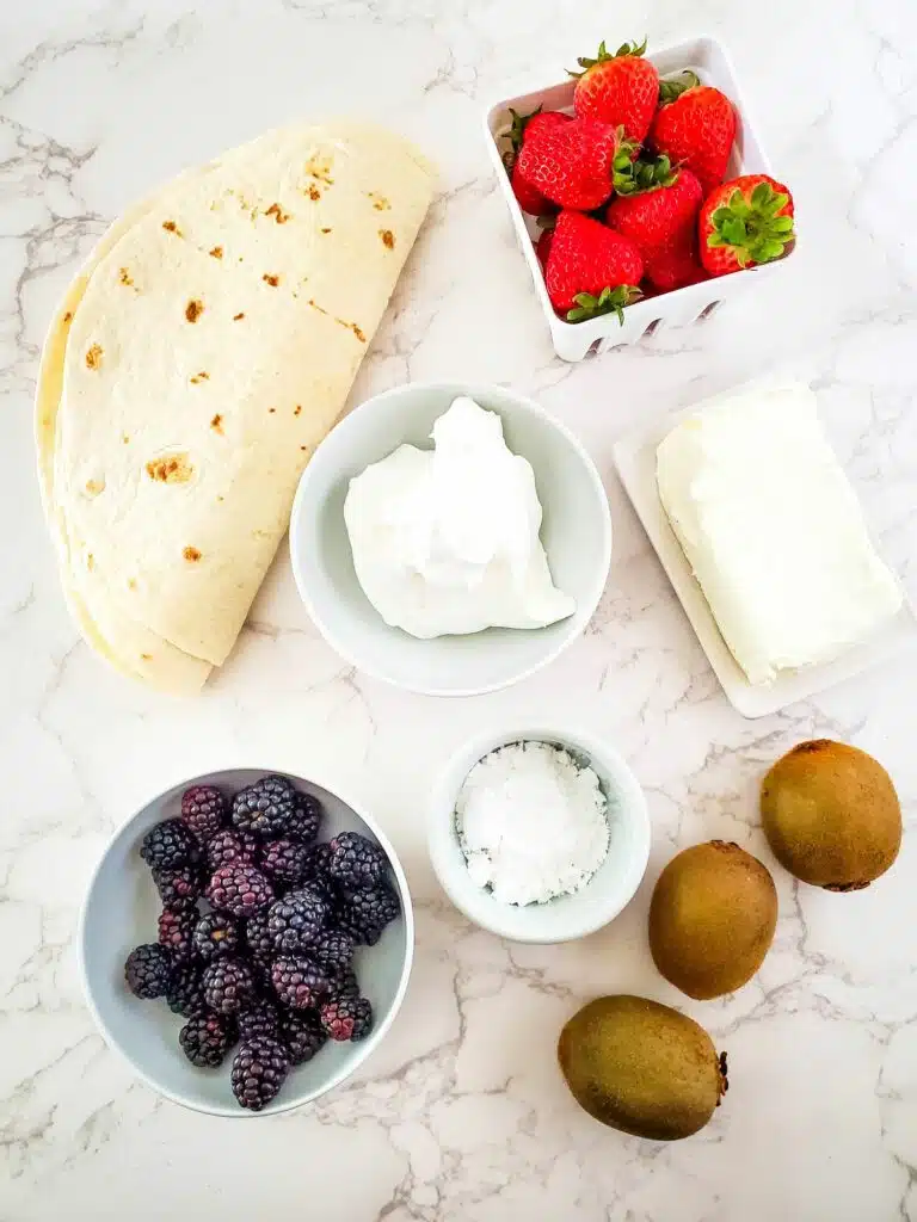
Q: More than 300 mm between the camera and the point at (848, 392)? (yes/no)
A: Yes
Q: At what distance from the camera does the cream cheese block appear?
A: 612 mm
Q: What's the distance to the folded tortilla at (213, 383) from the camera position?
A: 610 mm
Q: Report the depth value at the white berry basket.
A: 604 mm
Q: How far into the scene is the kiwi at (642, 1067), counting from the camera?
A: 583 mm
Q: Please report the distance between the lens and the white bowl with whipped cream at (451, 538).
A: 581 mm
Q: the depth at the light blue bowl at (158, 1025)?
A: 607 mm
